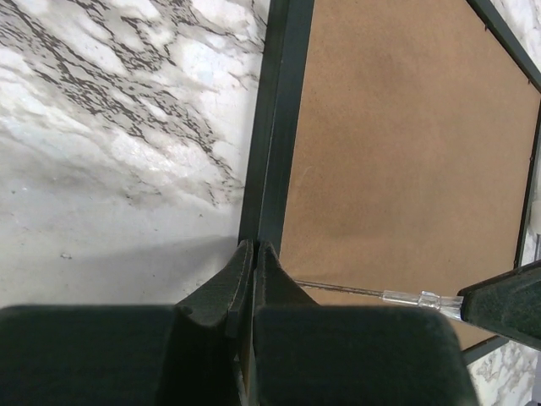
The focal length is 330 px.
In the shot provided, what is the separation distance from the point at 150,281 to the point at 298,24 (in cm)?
13.5

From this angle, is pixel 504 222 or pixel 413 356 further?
pixel 504 222

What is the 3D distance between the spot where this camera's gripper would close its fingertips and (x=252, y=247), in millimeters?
12

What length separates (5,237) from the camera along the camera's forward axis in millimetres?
104

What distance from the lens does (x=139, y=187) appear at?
129 millimetres

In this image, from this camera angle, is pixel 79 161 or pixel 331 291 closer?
pixel 79 161

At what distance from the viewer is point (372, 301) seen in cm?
23.3

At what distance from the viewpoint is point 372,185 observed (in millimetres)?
215

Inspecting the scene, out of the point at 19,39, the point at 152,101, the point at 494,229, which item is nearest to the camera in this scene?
the point at 19,39

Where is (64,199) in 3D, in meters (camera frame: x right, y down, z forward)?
(-0.072, -0.003, 0.113)

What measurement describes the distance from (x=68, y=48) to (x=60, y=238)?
6.4cm

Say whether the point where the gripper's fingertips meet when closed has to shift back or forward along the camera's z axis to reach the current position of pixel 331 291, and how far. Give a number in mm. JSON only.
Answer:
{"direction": "forward", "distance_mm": 50}

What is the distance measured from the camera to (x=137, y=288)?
13.3 cm

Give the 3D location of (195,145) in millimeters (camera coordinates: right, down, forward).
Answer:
(-33, -26, 142)

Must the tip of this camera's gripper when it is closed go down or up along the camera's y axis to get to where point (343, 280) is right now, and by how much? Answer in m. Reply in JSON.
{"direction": "down", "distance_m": 0.027}

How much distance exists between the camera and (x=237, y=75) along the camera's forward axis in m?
0.151

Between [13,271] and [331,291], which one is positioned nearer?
[13,271]

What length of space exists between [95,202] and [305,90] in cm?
11.1

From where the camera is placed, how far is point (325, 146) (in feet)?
0.599

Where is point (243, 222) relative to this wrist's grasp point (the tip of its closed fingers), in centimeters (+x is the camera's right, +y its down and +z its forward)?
(-0.7, -1.1, 1.0)

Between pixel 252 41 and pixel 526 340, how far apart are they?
0.167 meters

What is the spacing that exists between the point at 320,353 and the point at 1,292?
119 millimetres

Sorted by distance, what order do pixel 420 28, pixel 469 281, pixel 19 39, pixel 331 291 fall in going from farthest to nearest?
1. pixel 469 281
2. pixel 420 28
3. pixel 331 291
4. pixel 19 39

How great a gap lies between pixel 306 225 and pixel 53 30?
0.437ft

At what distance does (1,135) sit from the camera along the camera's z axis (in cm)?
10.1

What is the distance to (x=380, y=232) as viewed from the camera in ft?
0.743

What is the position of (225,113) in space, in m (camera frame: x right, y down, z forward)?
(-0.022, -0.042, 0.149)
